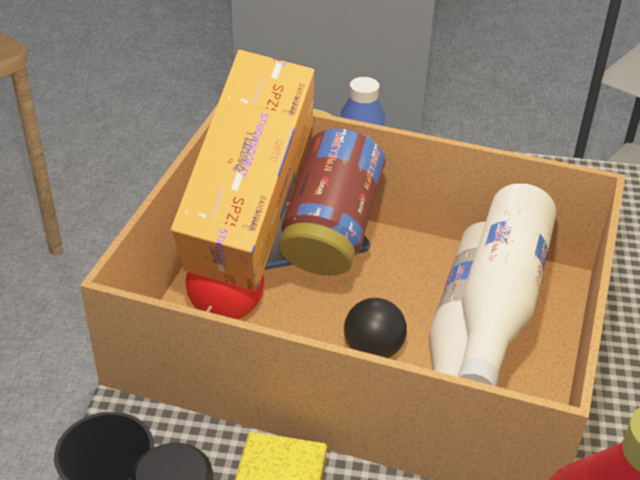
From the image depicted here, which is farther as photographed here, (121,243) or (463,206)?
(463,206)

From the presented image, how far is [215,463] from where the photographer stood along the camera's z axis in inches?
30.99

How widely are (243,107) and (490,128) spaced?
5.281ft

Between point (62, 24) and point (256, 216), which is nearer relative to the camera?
point (256, 216)

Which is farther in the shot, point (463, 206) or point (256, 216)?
point (463, 206)

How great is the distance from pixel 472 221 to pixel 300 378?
12.14 inches

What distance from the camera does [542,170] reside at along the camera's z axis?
913 mm

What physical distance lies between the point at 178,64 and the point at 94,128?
34.3 centimetres

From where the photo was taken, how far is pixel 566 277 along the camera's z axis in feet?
3.151

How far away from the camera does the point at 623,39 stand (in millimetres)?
2678

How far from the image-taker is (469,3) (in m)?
2.821

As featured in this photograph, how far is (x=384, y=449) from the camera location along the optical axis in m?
0.775

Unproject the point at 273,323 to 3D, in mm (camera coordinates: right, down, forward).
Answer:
(-44, 78, 904)

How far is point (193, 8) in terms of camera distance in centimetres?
276.3

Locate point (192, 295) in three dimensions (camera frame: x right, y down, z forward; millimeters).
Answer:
(-115, 50, 873)

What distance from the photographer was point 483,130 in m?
2.326

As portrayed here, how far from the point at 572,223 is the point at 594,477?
51.2cm
